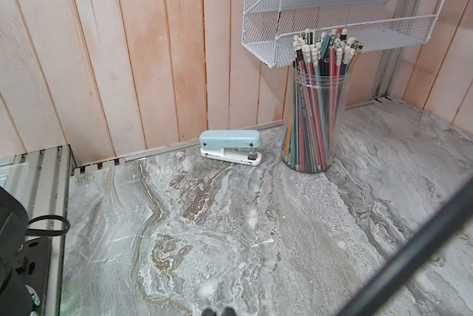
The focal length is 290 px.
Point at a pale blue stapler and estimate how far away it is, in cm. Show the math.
Pixel: (223, 145)
Endpoints: (200, 147), (257, 147)
Apparent size = 257 - 200 = 57 px
True size ≈ 9.7 cm
Distance = focal length × true size / apparent size = 290 × 9.7 / 57 = 49.4 cm
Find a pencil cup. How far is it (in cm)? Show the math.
Pixel: (316, 95)
Endpoints: (307, 173), (319, 75)
Apparent size = √((319 - 307)² + (173 - 75)²) = 99 px
True size ≈ 14.6 cm
Distance = focal length × true size / apparent size = 290 × 14.6 / 99 = 42.8 cm
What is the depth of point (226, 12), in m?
0.530
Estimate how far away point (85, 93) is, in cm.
52.0
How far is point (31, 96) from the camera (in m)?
0.492
